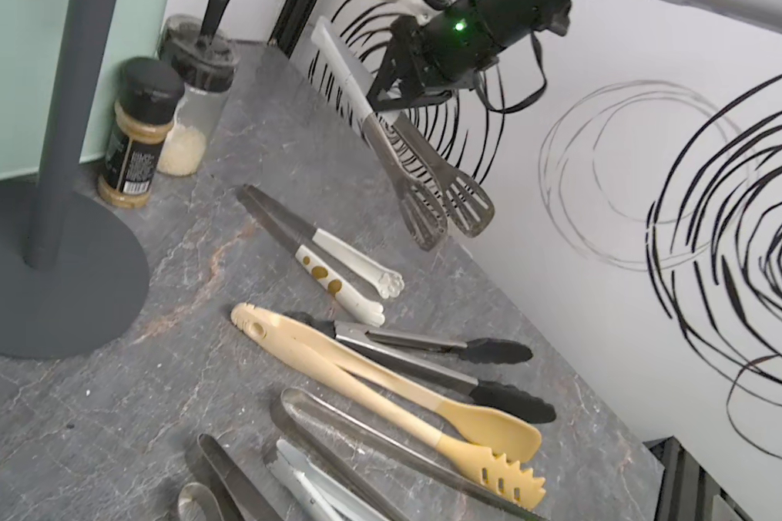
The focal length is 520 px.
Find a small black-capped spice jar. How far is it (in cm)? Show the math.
Pixel: (148, 98)
Opposite edges: (126, 207), (156, 59)
Span in the image = √((156 - 126)² + (207 - 59)²) = 151 px
True span ≈ 10.9 cm
Depth = focal length · true span / span in the image = 520 · 10.9 / 151 = 37.5 cm
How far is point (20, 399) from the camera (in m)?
0.284
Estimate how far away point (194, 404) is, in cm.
33.5
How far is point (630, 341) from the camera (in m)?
0.620
